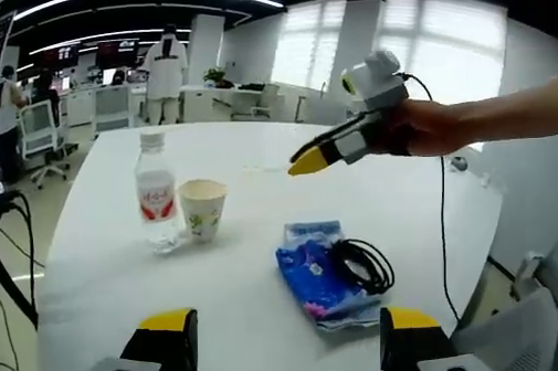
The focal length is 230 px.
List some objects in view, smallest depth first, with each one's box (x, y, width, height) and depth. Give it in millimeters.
clear plastic water bottle: [135, 132, 44, 121], 255 mm
blue tissue pack: [275, 221, 104, 110], 272 mm
paper cup: [178, 180, 49, 62], 306 mm
black coiled cable: [329, 239, 65, 56], 365 mm
white office chair: [93, 84, 42, 52], 1701 mm
green potted plant: [203, 67, 22, 20], 3211 mm

